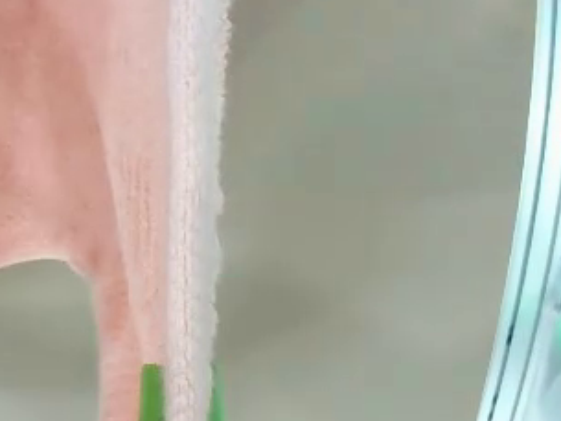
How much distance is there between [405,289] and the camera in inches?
20.88

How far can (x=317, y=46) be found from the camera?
1.558ft

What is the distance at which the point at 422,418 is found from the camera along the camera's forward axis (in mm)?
564

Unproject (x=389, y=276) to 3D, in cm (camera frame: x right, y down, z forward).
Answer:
(8.7, 5.2, 52.6)

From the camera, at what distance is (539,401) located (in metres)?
0.733

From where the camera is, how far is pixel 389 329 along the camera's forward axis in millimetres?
539

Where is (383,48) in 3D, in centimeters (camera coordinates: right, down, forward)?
(7.7, -11.8, 47.9)

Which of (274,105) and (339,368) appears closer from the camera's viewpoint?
(274,105)

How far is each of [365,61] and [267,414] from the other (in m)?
0.299

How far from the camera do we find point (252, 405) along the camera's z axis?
1.795 feet

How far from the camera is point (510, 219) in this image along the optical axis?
1.713 feet

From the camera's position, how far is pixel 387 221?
514mm

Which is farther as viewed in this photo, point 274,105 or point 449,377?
point 449,377

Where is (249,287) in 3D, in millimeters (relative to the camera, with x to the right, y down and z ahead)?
(-24, 60, 519)

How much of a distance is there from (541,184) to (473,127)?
0.210 m

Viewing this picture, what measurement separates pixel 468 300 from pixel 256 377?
0.186m

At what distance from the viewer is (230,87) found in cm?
47.5

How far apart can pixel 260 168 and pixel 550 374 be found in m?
0.460

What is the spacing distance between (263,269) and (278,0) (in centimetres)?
20.2

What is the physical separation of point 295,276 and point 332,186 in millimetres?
76
